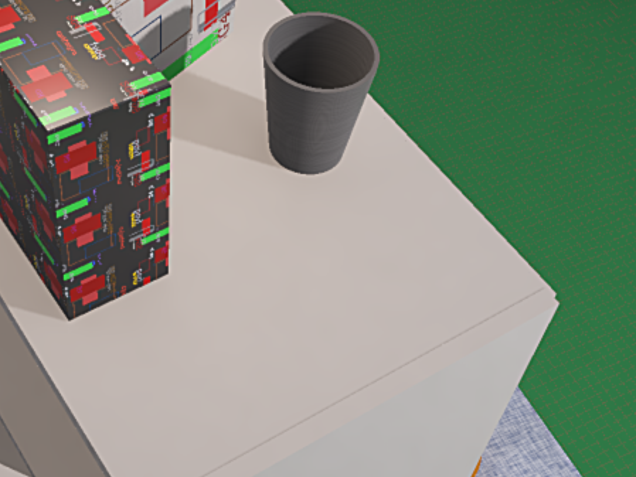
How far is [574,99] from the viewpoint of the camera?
8.853ft

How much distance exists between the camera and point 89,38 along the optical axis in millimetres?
533

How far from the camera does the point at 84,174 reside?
529mm

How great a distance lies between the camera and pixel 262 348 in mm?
616

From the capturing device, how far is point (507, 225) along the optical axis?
7.943 feet

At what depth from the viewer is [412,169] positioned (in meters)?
0.71

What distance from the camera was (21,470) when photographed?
1059 mm

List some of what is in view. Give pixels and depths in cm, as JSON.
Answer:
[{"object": "box", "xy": [71, 138], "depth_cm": 50.4}, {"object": "cup", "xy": [320, 62], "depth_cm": 69.6}]
